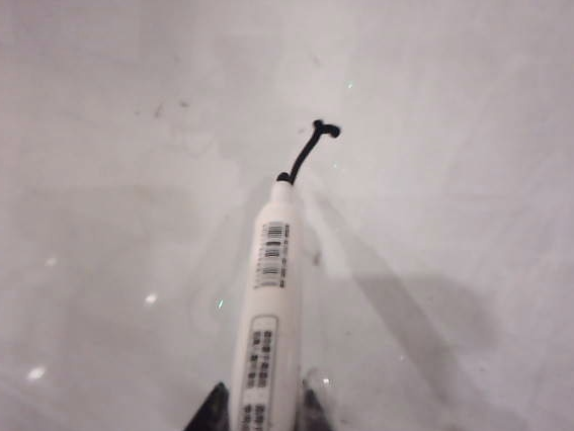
What distance separates the marker seen at [268, 317] from the camera?
A. 61mm B. 105mm C. 179mm
B
What distance separates the whiteboard seen at [457, 136] from the camera?
A. 50mm B. 102mm C. 72mm D. 147mm
D
What distance separates the point at [399, 427] from the camera?
A. 363mm B. 181mm C. 728mm D. 90mm
B
What distance separates the point at [371, 294] from the camera?
A. 172mm B. 307mm
A
What distance separates the point at [282, 110] from the camera?
A. 77mm B. 365mm C. 168mm
C
What distance separates the short curved black stroke seen at [311, 148] from the camera?
A. 167mm B. 81mm
A
